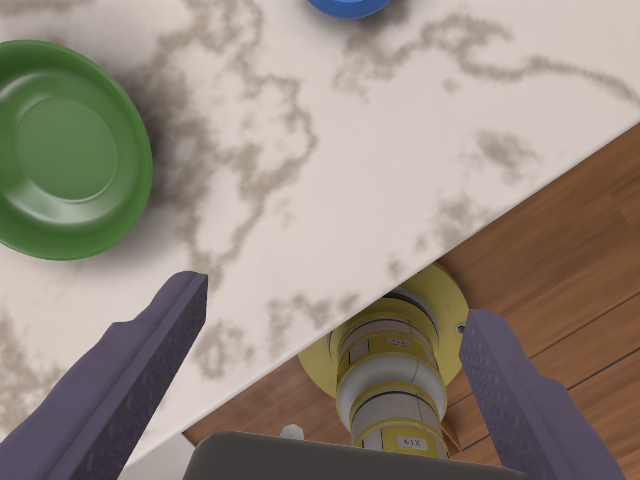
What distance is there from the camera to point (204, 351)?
0.979ft

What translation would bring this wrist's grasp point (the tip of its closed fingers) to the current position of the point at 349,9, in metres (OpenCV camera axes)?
(0.008, -0.121, 0.057)

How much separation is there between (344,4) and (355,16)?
11 mm

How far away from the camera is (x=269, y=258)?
280mm

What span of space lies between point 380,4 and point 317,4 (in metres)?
0.027

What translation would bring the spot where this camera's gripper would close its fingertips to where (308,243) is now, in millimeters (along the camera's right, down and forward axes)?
(-11, -22, 109)

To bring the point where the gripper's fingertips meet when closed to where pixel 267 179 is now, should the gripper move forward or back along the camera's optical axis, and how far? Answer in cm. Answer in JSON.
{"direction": "forward", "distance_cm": 10.0}

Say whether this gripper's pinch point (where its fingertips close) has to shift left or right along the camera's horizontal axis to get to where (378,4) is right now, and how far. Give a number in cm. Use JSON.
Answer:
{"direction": "right", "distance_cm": 2.0}

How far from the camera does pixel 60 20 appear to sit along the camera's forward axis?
24.8 cm

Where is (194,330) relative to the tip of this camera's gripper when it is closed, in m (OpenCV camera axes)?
(-0.042, 0.003, -0.012)

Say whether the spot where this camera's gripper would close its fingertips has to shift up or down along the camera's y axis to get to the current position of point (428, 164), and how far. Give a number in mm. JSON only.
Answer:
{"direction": "up", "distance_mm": 61}

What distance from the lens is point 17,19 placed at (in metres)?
0.249

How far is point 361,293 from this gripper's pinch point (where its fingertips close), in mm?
118

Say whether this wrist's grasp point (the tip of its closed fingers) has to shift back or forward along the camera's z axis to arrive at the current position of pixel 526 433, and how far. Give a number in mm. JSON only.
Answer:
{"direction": "back", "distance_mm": 56}

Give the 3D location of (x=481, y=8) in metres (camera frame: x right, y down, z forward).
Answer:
(0.073, -0.104, 0.238)

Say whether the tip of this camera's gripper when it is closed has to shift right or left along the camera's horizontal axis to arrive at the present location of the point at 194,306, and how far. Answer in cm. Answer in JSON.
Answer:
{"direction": "left", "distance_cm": 4.0}

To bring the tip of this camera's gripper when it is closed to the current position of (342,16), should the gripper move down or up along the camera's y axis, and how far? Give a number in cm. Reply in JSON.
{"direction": "up", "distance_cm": 12.1}

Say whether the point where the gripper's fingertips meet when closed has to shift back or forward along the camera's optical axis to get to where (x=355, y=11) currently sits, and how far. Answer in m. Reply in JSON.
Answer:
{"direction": "forward", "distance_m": 0.059}

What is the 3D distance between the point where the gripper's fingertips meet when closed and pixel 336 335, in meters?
1.033
